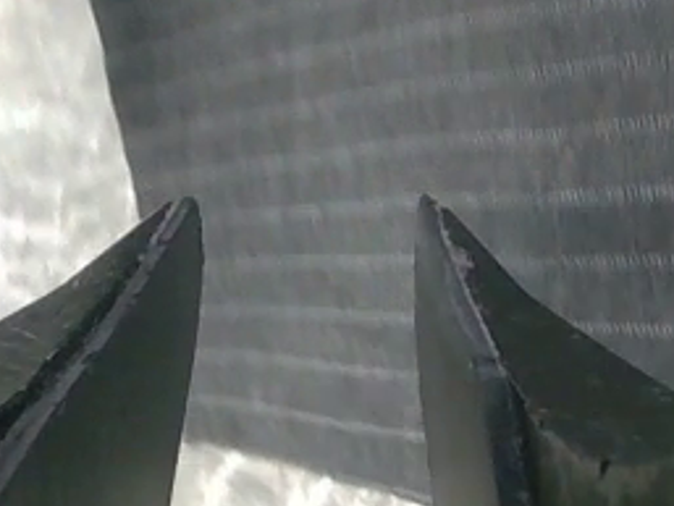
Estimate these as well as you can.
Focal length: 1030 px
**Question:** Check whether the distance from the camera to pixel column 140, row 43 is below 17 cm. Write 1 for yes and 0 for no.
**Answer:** 0

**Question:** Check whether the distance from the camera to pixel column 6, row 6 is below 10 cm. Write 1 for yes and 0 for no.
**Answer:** 0

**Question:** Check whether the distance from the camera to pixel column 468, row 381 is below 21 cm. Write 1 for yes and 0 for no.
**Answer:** 1

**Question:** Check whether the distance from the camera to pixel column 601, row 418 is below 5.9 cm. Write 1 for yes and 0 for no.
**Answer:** 0

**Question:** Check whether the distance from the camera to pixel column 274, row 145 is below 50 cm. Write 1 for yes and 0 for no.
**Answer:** 1

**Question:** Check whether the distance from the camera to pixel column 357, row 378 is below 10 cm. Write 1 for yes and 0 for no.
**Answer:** 0

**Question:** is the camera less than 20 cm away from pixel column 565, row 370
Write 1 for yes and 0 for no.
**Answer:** 1

